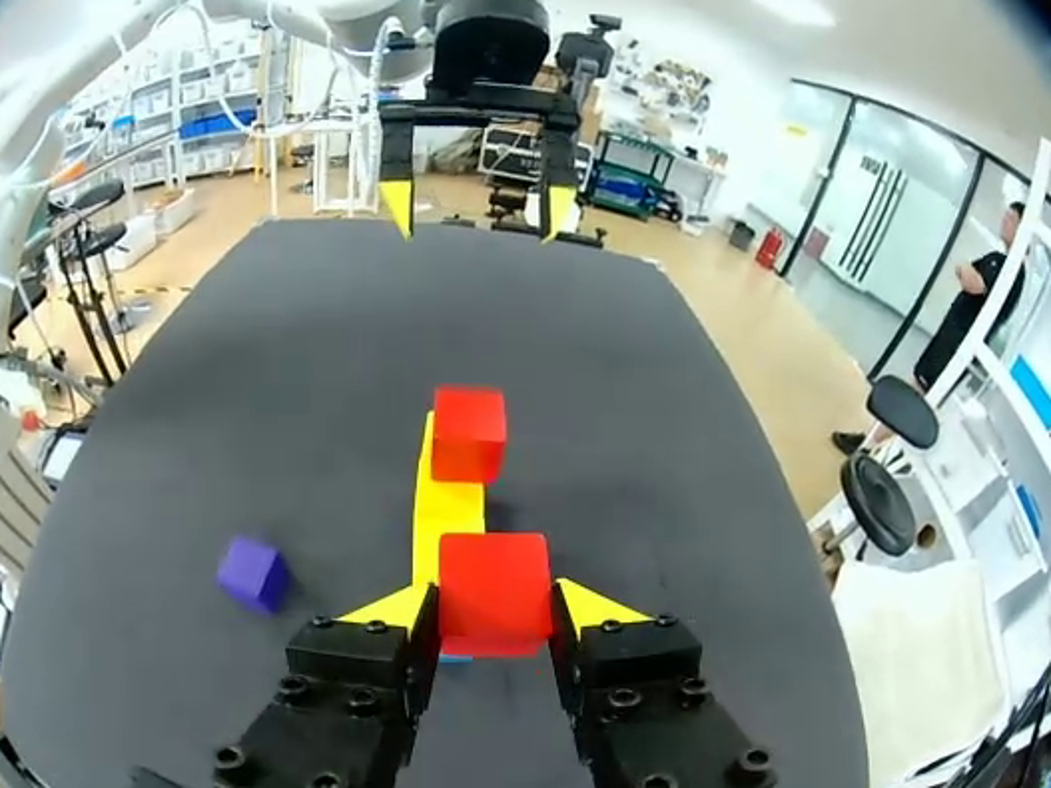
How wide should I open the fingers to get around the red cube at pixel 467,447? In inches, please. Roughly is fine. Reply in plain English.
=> That'd be about 1 inch.
